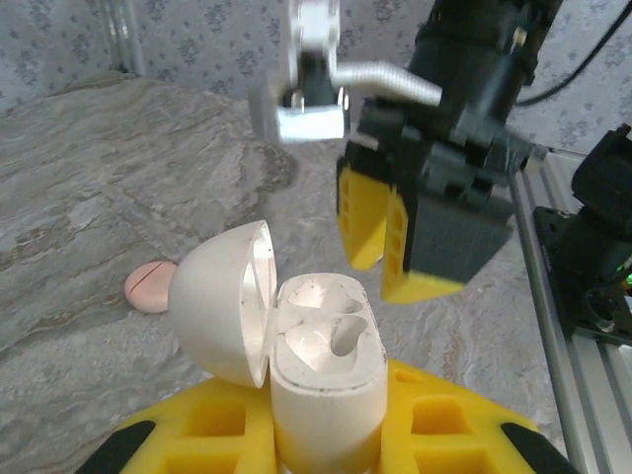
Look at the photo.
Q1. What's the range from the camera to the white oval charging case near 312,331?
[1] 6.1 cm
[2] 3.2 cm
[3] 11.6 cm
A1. 1

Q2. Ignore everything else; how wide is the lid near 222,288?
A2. 1.6 cm

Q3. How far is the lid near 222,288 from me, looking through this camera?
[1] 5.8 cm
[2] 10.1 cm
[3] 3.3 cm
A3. 1

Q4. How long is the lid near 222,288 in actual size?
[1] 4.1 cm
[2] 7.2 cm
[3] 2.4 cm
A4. 3

